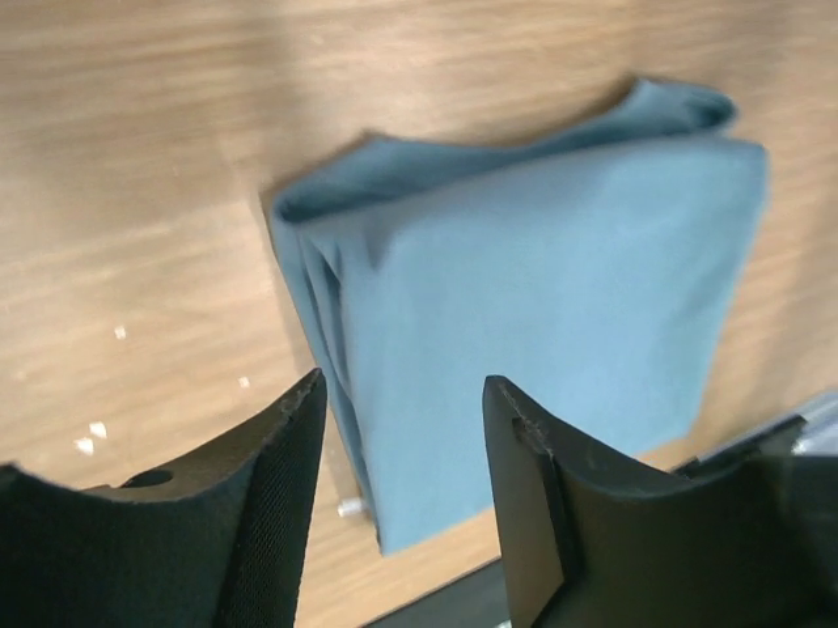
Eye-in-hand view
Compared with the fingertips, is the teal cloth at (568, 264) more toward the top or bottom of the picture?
top
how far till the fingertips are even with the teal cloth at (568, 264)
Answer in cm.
9.3
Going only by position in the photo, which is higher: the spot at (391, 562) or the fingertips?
the fingertips
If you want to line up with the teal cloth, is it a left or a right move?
right
